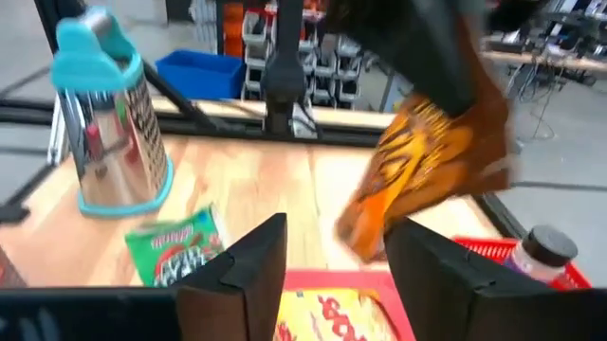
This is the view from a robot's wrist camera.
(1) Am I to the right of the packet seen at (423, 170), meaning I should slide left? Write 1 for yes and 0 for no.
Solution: 0
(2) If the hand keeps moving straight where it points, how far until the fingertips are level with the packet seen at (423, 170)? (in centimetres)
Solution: 1.2
